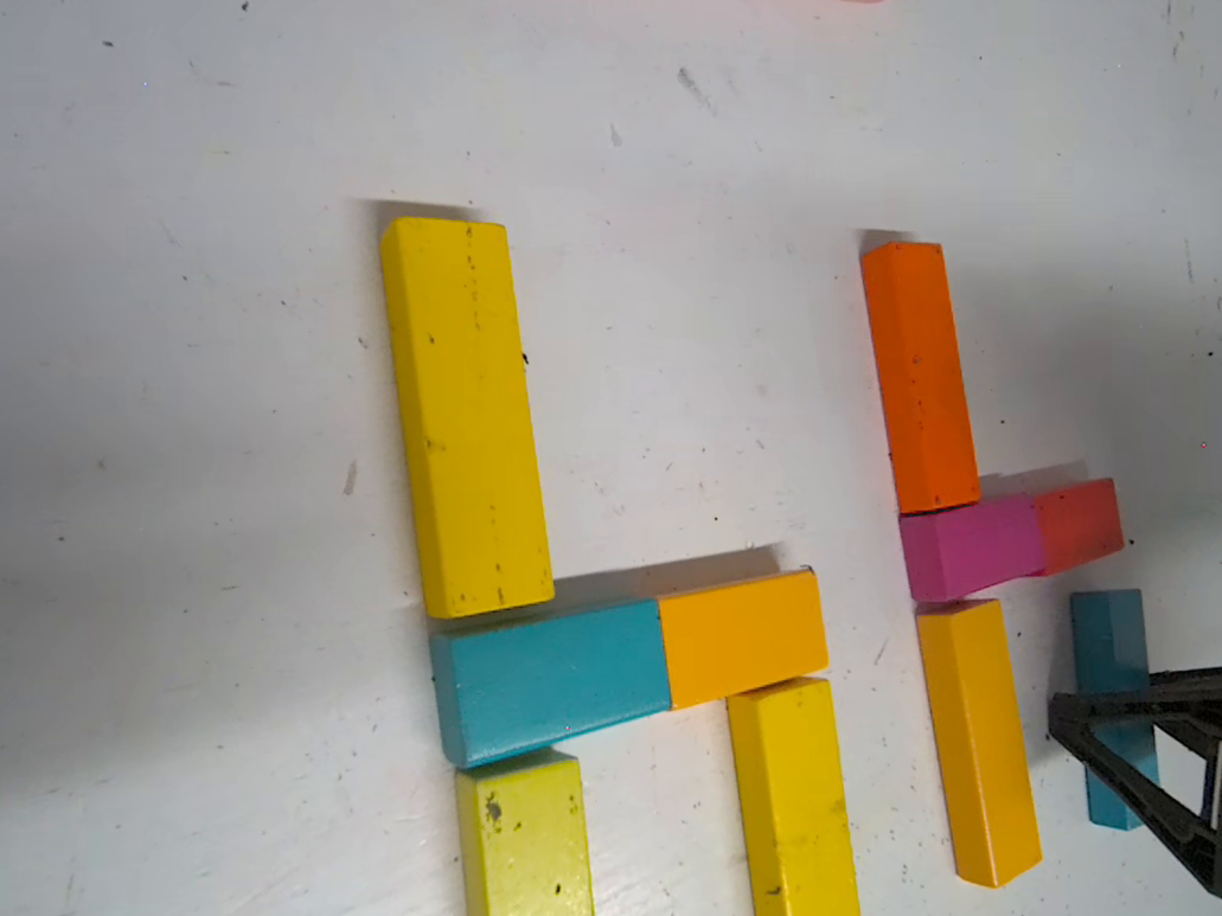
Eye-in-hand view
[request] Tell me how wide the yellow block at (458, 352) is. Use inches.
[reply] My estimate is 1.2 in.
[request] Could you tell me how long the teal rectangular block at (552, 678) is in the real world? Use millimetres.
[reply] 61 mm end to end.
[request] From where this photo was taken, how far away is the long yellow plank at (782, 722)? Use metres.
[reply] Its depth is about 0.234 m.
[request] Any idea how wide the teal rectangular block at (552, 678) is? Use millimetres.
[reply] That'd be about 28 mm.
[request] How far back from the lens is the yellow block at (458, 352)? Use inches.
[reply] The camera is 7.6 in from the yellow block at (458, 352).
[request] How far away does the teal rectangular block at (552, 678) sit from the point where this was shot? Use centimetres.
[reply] The camera is 19.7 cm from the teal rectangular block at (552, 678).
